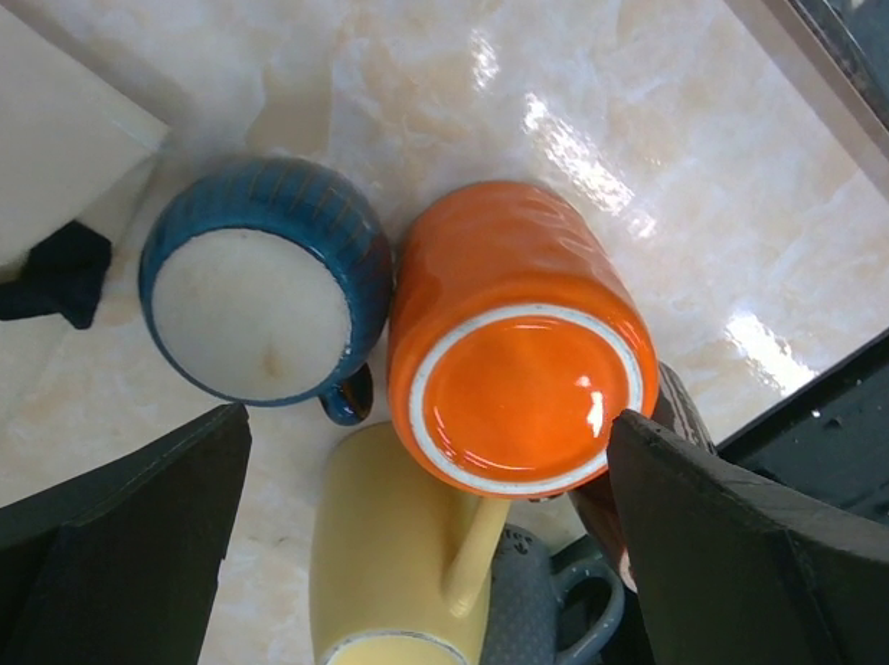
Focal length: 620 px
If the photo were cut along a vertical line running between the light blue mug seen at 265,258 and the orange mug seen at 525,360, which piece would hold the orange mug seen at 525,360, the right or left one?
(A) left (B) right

B

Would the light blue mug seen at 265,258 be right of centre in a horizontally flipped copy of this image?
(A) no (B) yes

B

